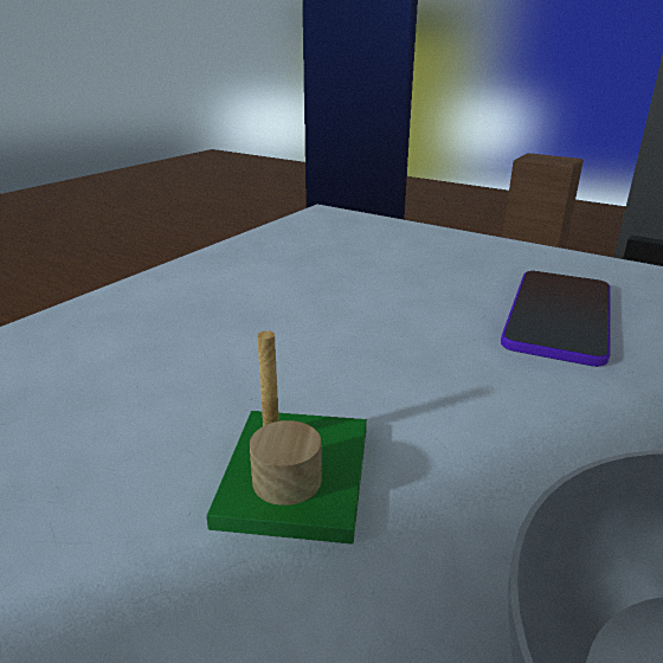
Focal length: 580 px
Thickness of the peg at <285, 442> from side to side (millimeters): 33
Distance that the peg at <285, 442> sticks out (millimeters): 23
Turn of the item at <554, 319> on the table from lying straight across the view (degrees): 67
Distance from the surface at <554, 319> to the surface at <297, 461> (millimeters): 264
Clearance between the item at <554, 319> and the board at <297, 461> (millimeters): 140
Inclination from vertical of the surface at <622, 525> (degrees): 35
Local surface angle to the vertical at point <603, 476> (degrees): 5
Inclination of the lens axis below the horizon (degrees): 27
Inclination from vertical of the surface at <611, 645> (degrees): 90
